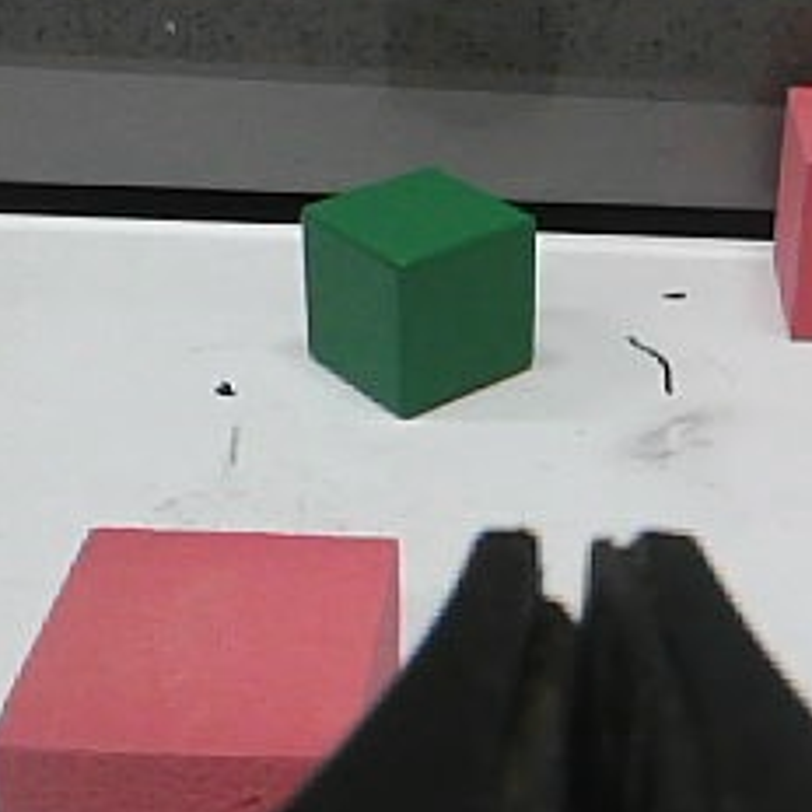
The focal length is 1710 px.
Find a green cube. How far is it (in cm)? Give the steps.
Position in the image: (418, 257)
Edges: (415, 173), (427, 407)
Span in pixels = √((427 - 415)² + (407 - 173)²) = 234 px
Real span ≈ 7.0 cm
Distance from the camera = focal length · real span / span in pixels = 1710 · 7.0 / 234 = 51.2 cm
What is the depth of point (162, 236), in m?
0.580
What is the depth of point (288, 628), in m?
0.308
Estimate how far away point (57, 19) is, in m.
0.566
